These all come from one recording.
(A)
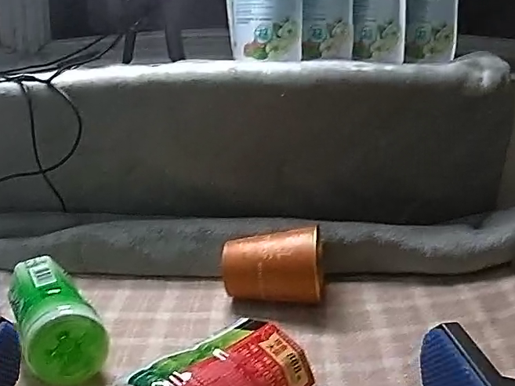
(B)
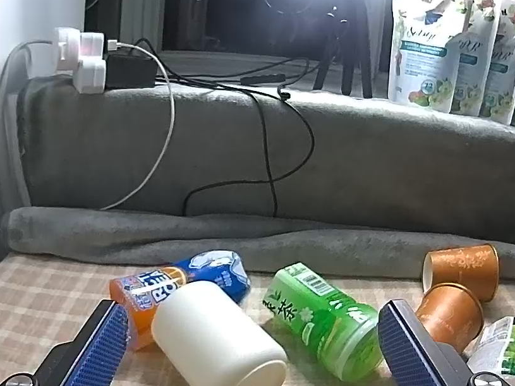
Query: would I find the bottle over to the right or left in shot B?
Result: Right
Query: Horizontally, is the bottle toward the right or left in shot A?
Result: Left
